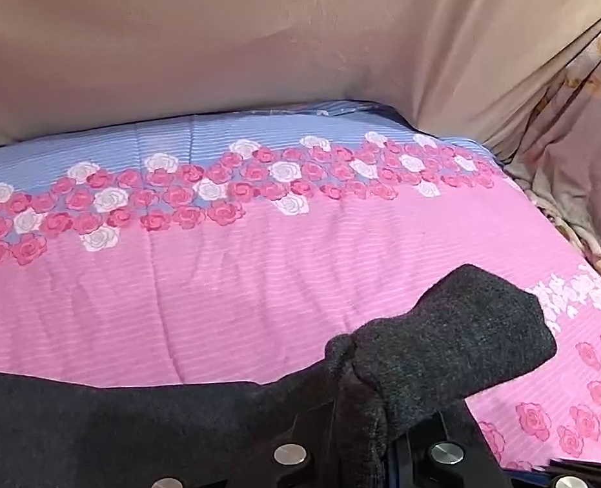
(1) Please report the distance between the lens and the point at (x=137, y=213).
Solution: 36.1 cm
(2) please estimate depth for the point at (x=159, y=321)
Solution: 27.9 cm
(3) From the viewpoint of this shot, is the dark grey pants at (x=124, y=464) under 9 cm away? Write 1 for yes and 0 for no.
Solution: 0
